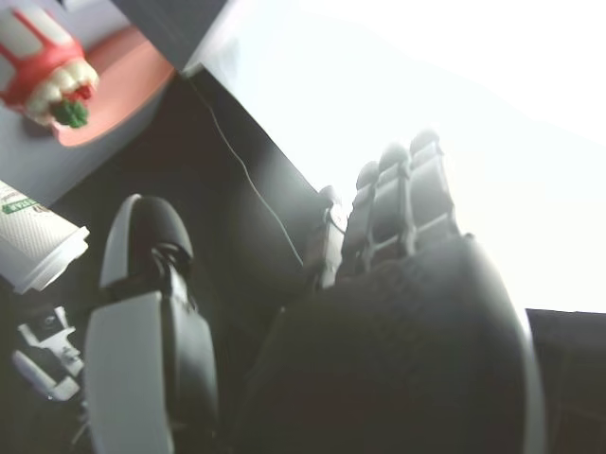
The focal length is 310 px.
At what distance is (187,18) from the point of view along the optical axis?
5.51 inches

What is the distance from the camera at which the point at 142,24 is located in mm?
153

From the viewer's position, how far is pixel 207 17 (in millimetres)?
135

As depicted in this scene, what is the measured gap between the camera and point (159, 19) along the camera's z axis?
147 millimetres
